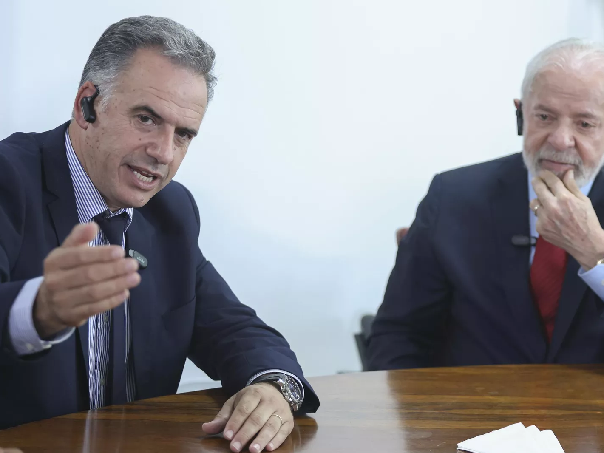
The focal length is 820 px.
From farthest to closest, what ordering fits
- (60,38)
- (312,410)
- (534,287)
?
(60,38) → (534,287) → (312,410)

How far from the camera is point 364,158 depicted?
11.1 feet

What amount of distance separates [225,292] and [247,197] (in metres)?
1.40

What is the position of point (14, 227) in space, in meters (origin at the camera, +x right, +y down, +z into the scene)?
(-0.54, 0.00, 1.53)

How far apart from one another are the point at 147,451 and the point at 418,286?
49.1 inches

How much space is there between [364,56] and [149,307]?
1.91m

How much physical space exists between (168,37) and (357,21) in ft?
5.84

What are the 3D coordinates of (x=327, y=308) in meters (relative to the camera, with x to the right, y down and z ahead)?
(0.11, 0.34, 3.42)

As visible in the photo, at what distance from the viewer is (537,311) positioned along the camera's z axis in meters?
2.19

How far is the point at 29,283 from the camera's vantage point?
1220 millimetres

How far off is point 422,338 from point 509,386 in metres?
0.64

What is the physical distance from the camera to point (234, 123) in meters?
3.20

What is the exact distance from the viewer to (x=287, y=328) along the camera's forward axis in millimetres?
3377

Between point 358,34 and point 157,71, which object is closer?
point 157,71

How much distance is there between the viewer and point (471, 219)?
2.37 metres

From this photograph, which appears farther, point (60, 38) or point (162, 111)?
point (60, 38)

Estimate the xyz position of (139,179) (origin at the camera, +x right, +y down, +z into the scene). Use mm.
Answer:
(-332, -96, 1666)

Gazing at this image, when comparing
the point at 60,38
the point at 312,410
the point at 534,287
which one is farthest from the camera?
the point at 60,38

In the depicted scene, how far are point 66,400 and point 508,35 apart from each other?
102 inches

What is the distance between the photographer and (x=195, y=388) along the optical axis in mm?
3307

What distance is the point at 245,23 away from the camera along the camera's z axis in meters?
3.16

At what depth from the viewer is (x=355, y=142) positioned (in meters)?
3.35

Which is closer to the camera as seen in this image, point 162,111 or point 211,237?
point 162,111
